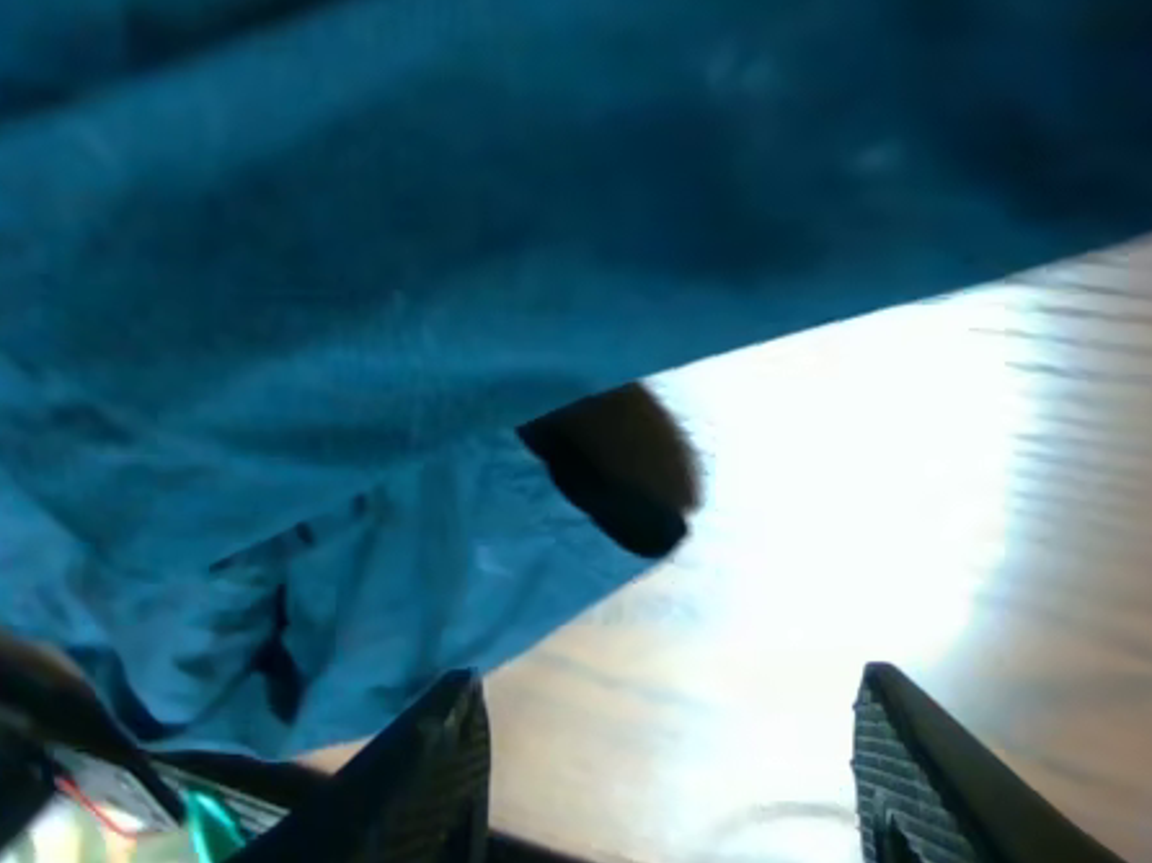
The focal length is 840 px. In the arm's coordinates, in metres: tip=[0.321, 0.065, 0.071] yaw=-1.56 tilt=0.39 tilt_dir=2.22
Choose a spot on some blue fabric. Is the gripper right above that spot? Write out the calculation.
Blue fabric: pixel (293, 213)
Where the gripper would land: (809, 347)
Offset right in the image ≈ -0.109 m
Offset up in the image ≈ 0.015 m
Image right, in the arm's axes = (cos(yaw), sin(yaw)) = (cos(-1.56), sin(-1.56)) = (0.011, -1.000)
Image up, in the arm's axes = (-sin(yaw), cos(yaw)) = (1.000, 0.011)
Move = offset right * image right + offset up * image up = -0.109 * (0.011, -1.000) + 0.015 * (1.000, 0.011) = (0.014, 0.109) m
New position = tip + move = (0.321, 0.065) + (0.014, 0.109) = (0.335, 0.174) m
Length of the move = sqrt(0.014^2 + 0.109^2) = 0.110 m
Lined up (within 0.02 m)? 0.110 >= 0.02, so no
